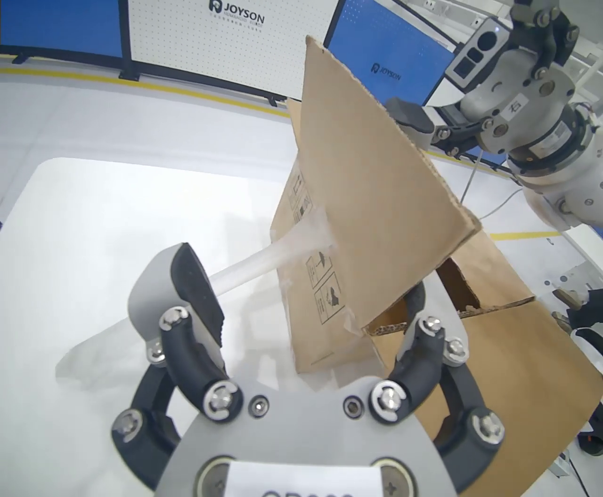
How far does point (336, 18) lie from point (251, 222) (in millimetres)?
2241

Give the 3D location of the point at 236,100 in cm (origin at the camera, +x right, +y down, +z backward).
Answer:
(-61.8, -129.3, -191.5)

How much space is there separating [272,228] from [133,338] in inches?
9.26

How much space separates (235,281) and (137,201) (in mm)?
236

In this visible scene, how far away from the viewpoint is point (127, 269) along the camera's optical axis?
0.282 m

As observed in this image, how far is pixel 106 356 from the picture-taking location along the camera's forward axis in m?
0.223

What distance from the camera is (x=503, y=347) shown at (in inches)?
8.29

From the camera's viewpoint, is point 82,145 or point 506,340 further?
point 82,145

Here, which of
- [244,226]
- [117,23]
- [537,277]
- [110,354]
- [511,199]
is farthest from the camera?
[511,199]

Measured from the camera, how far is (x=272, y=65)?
6.056 feet

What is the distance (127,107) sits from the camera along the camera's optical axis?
137.0 centimetres

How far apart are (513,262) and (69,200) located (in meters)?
2.900

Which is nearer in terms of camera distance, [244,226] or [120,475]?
[120,475]

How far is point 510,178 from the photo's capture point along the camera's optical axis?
417.3 centimetres

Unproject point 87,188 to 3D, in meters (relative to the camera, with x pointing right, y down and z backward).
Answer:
(-0.336, -0.092, -0.324)

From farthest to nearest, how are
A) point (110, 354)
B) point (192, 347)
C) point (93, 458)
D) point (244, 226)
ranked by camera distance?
point (244, 226) → point (110, 354) → point (93, 458) → point (192, 347)

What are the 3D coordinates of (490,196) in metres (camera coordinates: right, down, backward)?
(2.562, -0.737, -3.031)

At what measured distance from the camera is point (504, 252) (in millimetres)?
2118

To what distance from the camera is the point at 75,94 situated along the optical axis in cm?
126.7

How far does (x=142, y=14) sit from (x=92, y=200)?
79.71 inches

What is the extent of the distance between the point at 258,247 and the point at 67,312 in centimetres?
24.7

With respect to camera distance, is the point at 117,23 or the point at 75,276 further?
the point at 117,23

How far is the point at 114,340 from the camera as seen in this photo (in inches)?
9.20
